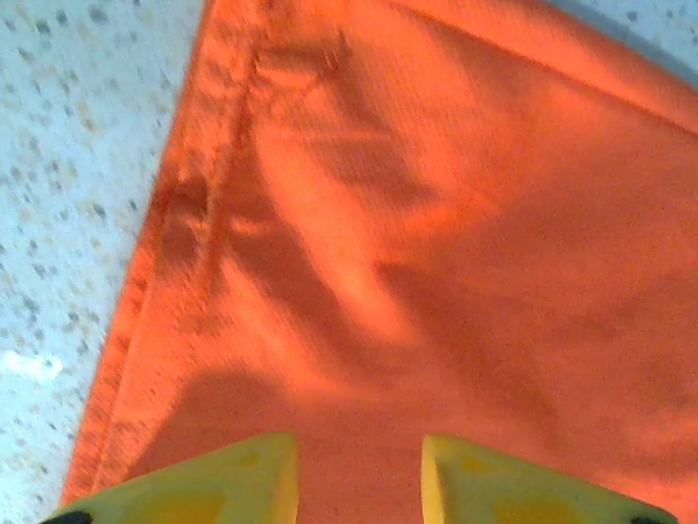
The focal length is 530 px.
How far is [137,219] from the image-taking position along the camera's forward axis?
141 mm

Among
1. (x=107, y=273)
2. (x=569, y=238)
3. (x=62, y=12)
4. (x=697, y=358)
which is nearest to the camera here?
(x=62, y=12)

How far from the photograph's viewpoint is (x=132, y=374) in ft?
0.505

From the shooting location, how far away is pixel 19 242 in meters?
0.135

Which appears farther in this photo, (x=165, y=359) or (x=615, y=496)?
(x=165, y=359)

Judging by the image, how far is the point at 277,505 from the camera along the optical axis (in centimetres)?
7.4

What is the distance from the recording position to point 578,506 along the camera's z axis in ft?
0.214

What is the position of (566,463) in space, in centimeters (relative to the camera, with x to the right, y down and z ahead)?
(8.7, 8.1, 21.1)

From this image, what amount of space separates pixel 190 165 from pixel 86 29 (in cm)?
3.8

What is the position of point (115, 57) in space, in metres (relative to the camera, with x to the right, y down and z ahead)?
(-0.056, -0.049, 0.126)

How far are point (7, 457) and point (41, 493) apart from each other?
16 mm

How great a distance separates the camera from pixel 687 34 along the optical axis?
161mm

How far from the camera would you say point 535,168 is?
0.532 ft

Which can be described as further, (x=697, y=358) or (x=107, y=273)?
(x=697, y=358)

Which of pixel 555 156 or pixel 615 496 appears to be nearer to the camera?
pixel 615 496

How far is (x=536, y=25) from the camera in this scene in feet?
0.477

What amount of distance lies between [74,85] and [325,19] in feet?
0.205

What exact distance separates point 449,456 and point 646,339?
0.155 m

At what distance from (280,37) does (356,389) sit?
0.356 ft

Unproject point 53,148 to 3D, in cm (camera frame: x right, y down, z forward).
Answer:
(-7.2, -2.8, 13.0)

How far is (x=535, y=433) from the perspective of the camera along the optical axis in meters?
0.202

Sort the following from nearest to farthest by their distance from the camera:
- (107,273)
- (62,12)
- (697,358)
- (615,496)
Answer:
(615,496) < (62,12) < (107,273) < (697,358)

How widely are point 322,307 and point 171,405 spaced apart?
0.055 metres
